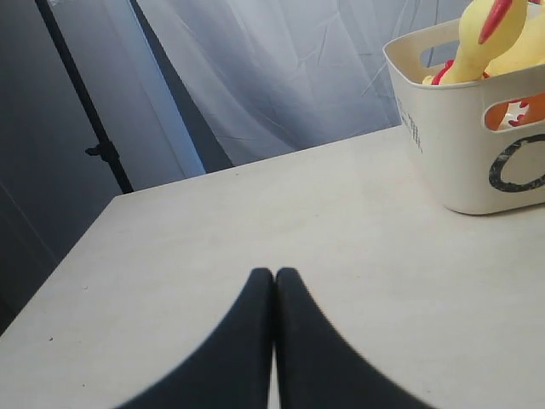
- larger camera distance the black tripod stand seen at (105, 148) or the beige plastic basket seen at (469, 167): black tripod stand
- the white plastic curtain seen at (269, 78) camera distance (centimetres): 84.2
